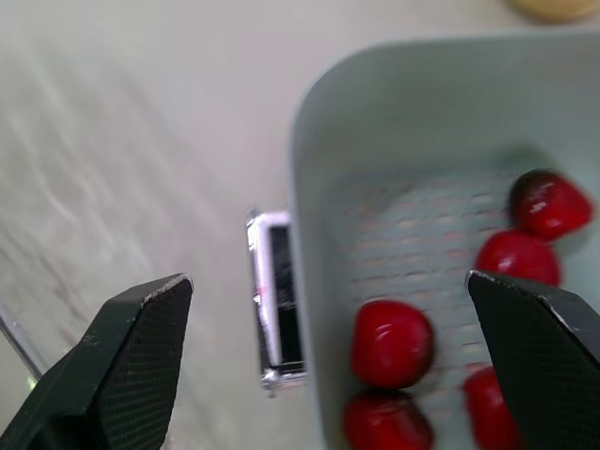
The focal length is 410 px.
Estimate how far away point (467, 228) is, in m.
0.170
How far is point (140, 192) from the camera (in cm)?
16.9
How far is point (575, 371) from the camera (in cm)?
6.4
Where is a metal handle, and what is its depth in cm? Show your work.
Position in the image: (266, 283)
Endpoints: (266, 213), (284, 386)
Size in pixels = √((284 - 266)² + (386 - 213)²) = 174 px
Physical size ≈ 4.7 cm
Depth = focal length · physical size / size in pixels = 410 · 4.7 / 174 = 11.1 cm
